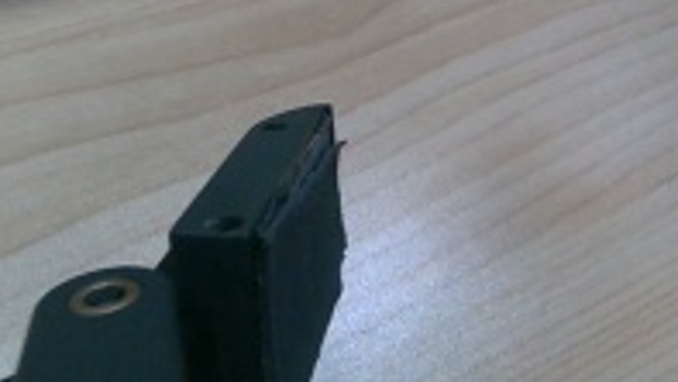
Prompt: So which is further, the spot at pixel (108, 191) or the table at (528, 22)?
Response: table at (528, 22)

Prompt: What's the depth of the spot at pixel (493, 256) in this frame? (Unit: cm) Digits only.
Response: 15.7

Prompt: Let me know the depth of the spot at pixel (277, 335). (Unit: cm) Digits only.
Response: 8.4

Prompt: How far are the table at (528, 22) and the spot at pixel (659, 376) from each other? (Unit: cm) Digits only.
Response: 9.7

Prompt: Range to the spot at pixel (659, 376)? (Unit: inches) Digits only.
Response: 5.8

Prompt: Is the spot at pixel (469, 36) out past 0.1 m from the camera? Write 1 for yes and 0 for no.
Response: 1

